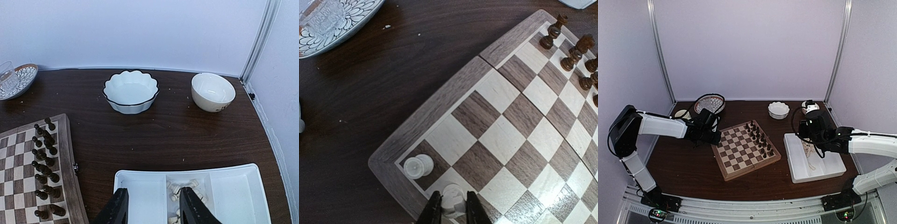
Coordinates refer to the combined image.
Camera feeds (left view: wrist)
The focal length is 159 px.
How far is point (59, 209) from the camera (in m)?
0.184
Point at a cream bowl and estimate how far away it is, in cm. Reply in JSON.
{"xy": [212, 91], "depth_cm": 41.8}
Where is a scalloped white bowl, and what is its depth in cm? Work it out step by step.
Location: (131, 91)
Edges: (103, 93), (158, 91)
Size in the image = √((158 − 103)² + (93 − 91)²) = 55 px
Actual size ≈ 13.4 cm
Depth = focal length × actual size / size in the image = 159 × 13.4 / 55 = 38.7 cm
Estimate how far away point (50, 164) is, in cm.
24.9
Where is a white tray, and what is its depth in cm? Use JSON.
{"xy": [233, 191], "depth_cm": 25.7}
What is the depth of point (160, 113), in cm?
39.1
